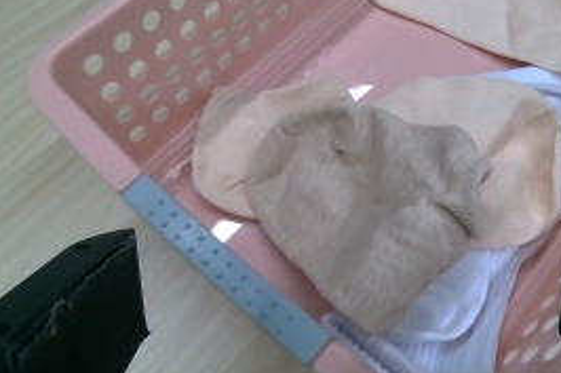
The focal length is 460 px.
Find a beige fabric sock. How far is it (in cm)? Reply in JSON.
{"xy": [363, 180], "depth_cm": 20.5}
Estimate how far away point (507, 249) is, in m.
0.207
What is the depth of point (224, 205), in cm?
22.4
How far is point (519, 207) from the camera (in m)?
0.207
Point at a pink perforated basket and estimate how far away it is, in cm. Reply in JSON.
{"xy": [199, 30], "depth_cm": 21.0}
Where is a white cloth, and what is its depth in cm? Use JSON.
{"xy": [433, 355], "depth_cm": 18.9}
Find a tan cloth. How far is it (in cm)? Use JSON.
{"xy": [498, 108], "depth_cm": 20.9}
